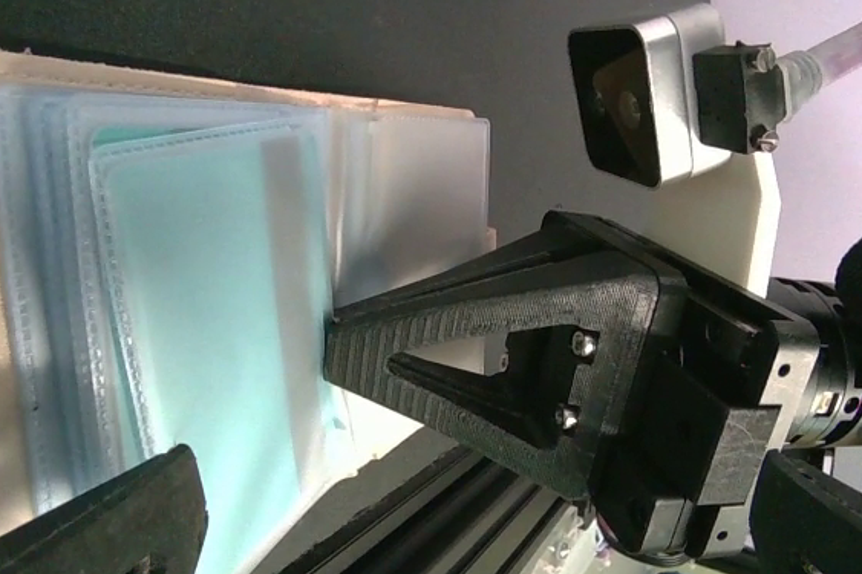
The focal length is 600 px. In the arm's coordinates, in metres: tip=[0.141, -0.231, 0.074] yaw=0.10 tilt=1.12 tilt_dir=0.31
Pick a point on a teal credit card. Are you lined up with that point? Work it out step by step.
Teal credit card: pixel (213, 291)
Where the gripper would land if it went straight down: (230, 413)
Gap right in the picture: about 0.000 m
Gap up in the picture: about 0.026 m
Picture right, in the arm's axes = (cos(yaw), sin(yaw)) = (cos(0.10), sin(0.10)) = (0.995, 0.100)
Picture up, in the arm's axes = (-sin(yaw), cos(yaw)) = (-0.100, 0.995)
Move = gap right * picture right + gap up * picture up = 0.000 * (0.995, 0.100) + 0.026 * (-0.100, 0.995) = (-0.003, 0.026) m
Target = tip + move = (0.141, -0.231) + (-0.003, 0.026) = (0.138, -0.205) m
Length of the move = sqrt((-0.003)^2 + 0.026^2) = 0.026 m
Lined up (within 0.02 m)? 0.026 >= 0.02, so no
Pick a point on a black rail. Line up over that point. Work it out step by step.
Black rail: pixel (427, 551)
Where the gripper would land if it went straight down: (230, 413)
Gap right in the picture: about 0.092 m
Gap up in the picture: about -0.103 m
Picture right, in the arm's axes = (cos(yaw), sin(yaw)) = (cos(0.10), sin(0.10)) = (0.995, 0.100)
Picture up, in the arm's axes = (-sin(yaw), cos(yaw)) = (-0.100, 0.995)
Move = gap right * picture right + gap up * picture up = 0.092 * (0.995, 0.100) + (-0.103) * (-0.100, 0.995) = (0.102, -0.093) m
Target = tip + move = (0.141, -0.231) + (0.102, -0.093) = (0.243, -0.324) m
Length of the move = sqrt(0.102^2 + (-0.093)^2) = 0.138 m
Already lined up (within 0.02 m)? 0.138 >= 0.02, so no
